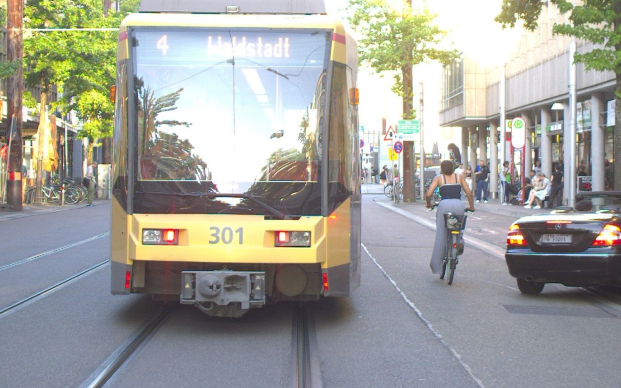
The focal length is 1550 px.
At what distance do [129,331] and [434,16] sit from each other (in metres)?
57.2

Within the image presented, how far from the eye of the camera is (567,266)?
18.7 metres

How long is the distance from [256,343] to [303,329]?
1.16 metres

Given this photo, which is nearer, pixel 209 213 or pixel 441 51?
pixel 209 213

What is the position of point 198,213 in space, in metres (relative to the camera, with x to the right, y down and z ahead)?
(-1.00, 0.17, 13.89)

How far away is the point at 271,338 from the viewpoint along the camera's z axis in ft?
45.8

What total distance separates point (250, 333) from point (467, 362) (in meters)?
2.53

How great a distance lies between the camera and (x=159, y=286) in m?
14.8

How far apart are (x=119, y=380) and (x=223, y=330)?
3066 millimetres

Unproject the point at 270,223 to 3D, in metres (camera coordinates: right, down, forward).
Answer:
(-0.36, 0.26, 13.82)

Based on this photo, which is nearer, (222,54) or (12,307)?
(222,54)

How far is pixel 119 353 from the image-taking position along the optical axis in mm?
12732

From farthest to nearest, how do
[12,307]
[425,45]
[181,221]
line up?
[425,45] > [12,307] > [181,221]

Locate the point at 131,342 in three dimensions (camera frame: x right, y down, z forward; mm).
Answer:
(-1571, 1298, 13590)

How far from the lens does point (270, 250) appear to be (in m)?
13.7

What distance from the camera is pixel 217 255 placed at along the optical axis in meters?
13.7

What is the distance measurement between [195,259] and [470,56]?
58629 millimetres

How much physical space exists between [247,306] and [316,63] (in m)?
2.46

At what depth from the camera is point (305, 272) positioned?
14579 mm

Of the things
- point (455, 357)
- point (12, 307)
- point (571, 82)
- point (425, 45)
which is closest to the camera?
point (455, 357)

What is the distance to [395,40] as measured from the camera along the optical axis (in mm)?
71439

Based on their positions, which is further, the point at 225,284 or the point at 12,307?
the point at 12,307

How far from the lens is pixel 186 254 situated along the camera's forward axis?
44.9ft
